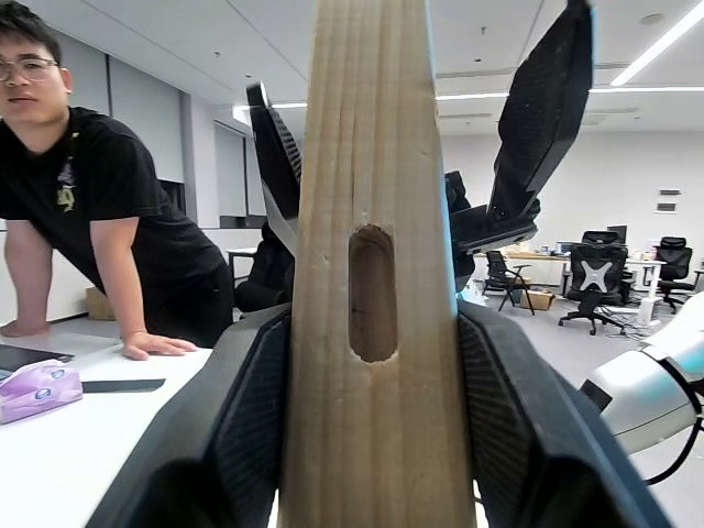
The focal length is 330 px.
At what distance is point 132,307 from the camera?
851 mm

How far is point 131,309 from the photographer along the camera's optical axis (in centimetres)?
84.8

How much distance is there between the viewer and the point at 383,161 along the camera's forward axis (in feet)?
0.304

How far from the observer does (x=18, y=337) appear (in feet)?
3.101

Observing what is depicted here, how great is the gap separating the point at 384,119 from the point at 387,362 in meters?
0.069

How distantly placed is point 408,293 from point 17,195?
3.977 feet

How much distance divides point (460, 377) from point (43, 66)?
42.42 inches

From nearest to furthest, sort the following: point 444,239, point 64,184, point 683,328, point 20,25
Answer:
point 444,239
point 683,328
point 20,25
point 64,184

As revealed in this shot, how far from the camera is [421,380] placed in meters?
0.074

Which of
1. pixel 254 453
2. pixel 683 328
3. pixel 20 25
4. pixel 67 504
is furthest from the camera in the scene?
pixel 20 25

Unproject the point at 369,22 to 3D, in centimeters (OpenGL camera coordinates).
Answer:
(0.2, 8.9, -11.3)

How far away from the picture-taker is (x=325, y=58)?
0.112 meters

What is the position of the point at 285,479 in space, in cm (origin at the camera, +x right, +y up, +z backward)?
(-1.7, -4.1, -7.1)

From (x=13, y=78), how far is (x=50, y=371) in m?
0.612

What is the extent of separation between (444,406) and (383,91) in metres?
0.089

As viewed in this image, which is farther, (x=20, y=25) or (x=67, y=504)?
(x=20, y=25)

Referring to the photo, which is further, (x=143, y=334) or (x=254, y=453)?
(x=143, y=334)

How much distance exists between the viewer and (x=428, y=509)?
6.8 centimetres

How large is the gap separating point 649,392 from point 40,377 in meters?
0.893

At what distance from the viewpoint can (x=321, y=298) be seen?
8.3 centimetres

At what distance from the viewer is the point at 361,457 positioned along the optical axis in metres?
0.071

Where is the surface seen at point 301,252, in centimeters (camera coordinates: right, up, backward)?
(-1.7, 0.9, -9.0)

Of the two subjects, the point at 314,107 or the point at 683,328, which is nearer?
the point at 314,107
